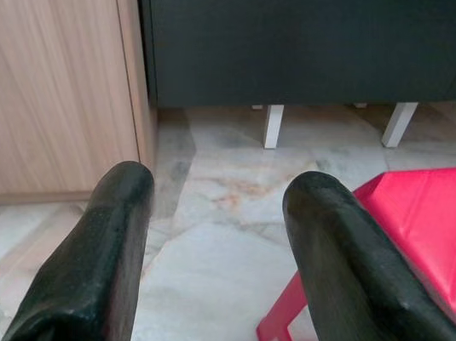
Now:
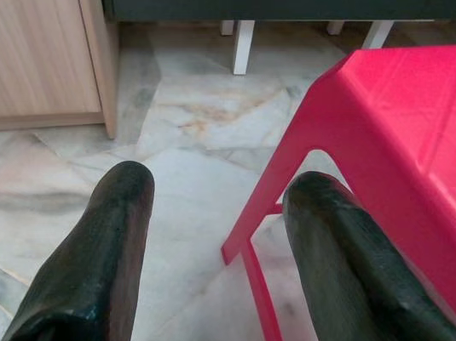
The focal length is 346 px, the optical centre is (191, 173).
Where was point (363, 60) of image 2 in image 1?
[393, 183]
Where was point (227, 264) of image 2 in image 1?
out of view
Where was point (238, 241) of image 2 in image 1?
[274, 324]
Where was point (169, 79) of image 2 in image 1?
[203, 153]
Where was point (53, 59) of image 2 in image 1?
[104, 145]
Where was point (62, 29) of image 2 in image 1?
[115, 121]
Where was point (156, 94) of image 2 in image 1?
[191, 168]
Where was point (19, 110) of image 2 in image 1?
[69, 186]
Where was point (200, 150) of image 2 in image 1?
[234, 225]
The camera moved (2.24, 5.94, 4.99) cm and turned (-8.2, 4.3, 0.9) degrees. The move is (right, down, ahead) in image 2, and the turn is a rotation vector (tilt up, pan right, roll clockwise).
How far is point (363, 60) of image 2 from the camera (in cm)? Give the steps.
Same point in image 1: (393, 183)
Lens distortion: small
With the camera's turn undone = (393, 183) rotated by (8.2, -4.3, -0.9) degrees = (360, 131)
Disparity in y = 131 - 60 = 71 px
Pixels from centre = 131 - 173 = -42 px
Depth = (focal length · move down - pixels from centre · move ahead) / disparity = (346 · 5.94 - (-42) · 4.99) / 71 = (2055.24 - (-209.58)) / 71 = 2264.82 / 71 = 31.9 cm
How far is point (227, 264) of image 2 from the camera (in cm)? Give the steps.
Same point in image 1: out of view, so can't triangulate
Depth by eye ≈ 65.1 cm
